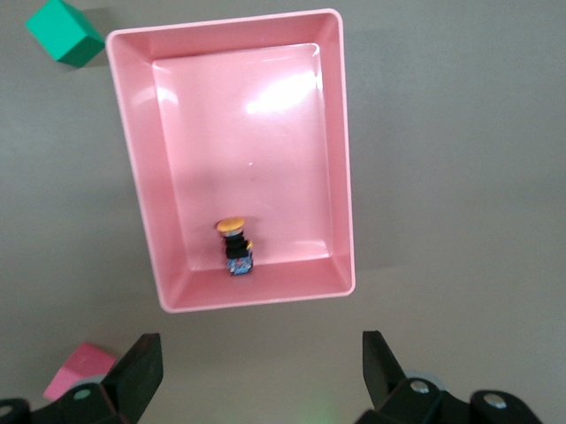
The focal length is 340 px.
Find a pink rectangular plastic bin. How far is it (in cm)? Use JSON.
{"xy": [233, 103], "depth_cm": 45.6}
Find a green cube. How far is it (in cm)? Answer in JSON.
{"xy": [59, 26], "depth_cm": 38.5}
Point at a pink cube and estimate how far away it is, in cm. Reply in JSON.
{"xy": [89, 361], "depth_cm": 52.5}
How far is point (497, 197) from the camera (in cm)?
50.0
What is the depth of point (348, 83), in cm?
45.3
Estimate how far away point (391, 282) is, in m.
0.532
